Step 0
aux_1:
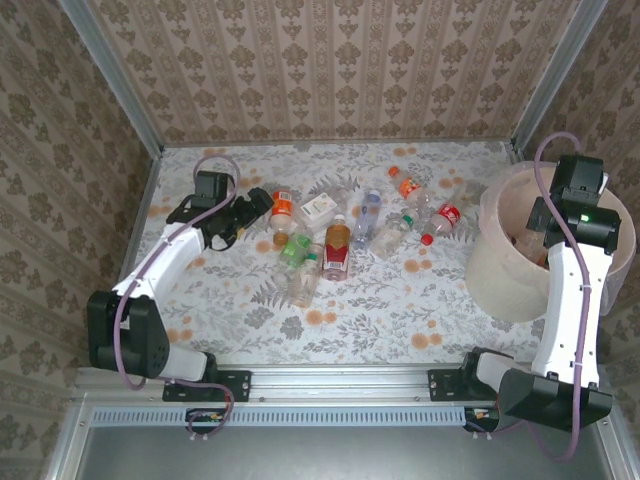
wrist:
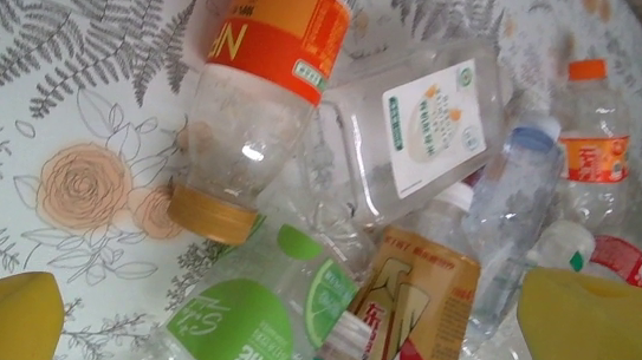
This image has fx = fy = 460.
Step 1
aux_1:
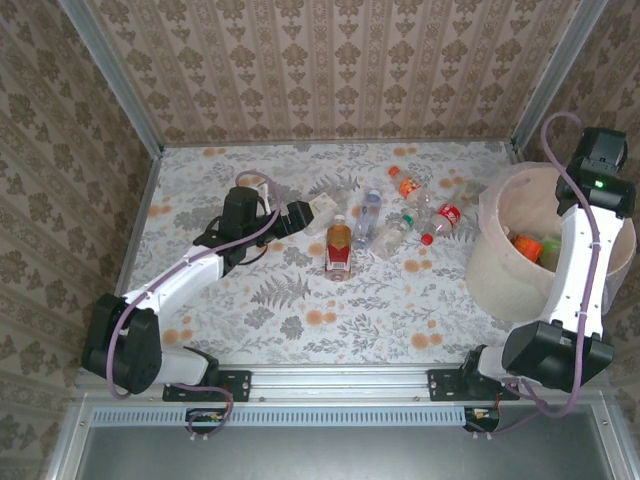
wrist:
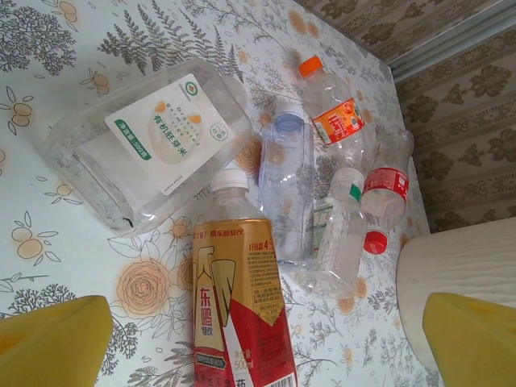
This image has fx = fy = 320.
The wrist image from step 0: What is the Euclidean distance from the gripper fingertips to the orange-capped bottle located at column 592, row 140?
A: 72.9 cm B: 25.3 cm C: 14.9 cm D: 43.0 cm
D: 43.0 cm
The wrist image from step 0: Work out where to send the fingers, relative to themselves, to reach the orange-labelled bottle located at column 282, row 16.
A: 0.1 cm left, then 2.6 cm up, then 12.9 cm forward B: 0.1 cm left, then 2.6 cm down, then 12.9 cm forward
A: 0.1 cm left, then 2.6 cm up, then 12.9 cm forward
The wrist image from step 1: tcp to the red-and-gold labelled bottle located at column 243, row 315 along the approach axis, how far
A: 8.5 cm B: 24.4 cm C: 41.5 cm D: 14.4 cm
A: 8.5 cm
